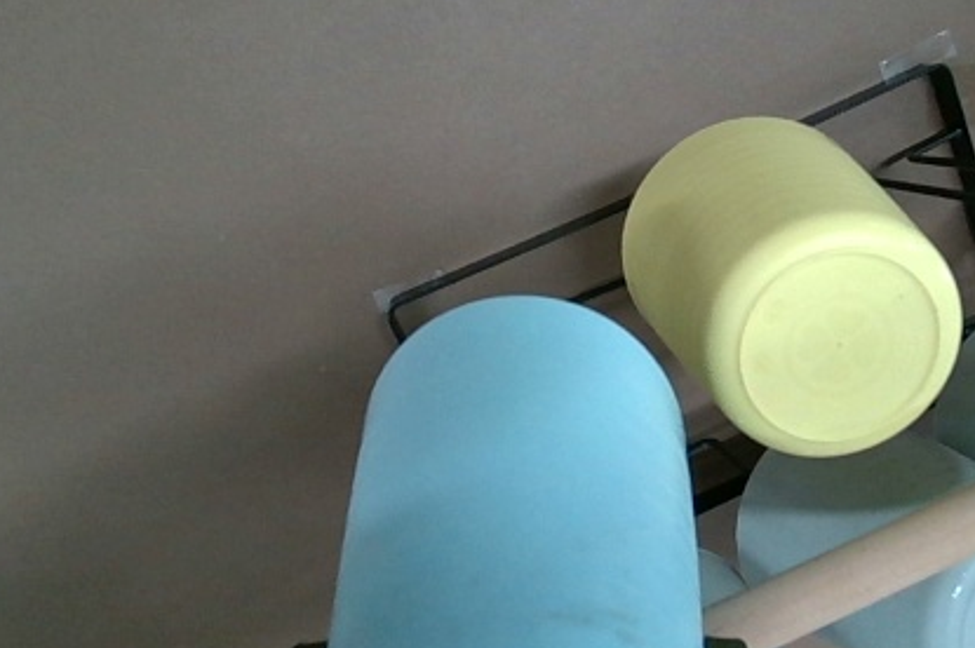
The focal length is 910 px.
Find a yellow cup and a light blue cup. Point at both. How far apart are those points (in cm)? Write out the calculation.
Yellow cup: at (792, 285), depth ≈ 19.3 cm
Light blue cup: at (513, 536), depth ≈ 14.0 cm
Offset across the image ≈ 6.9 cm
Depth offset = 19.3 − 14.0 = 5.3 cm
Straight-line distance = √(offset across the image² + depth offset²) = √(6.9² + 5.3²) = 8.7 cm
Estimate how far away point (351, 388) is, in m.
0.345
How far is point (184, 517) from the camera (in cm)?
34.7
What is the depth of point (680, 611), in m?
0.142
